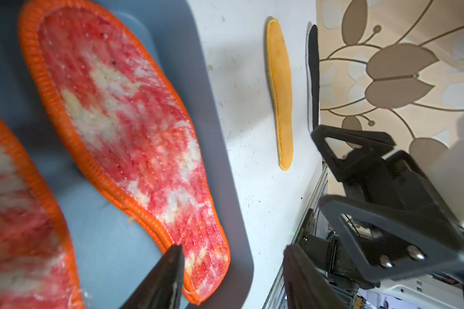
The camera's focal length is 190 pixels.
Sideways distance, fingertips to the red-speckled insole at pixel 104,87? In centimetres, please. 7.1 centimetres left, more or less.
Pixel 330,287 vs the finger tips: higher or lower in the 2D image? In the 2D image, pixel 330,287 appears lower than the finger tips.
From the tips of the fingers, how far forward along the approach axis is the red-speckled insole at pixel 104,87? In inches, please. The red-speckled insole at pixel 104,87: 1.7 inches.
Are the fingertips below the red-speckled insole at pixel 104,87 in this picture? Yes.
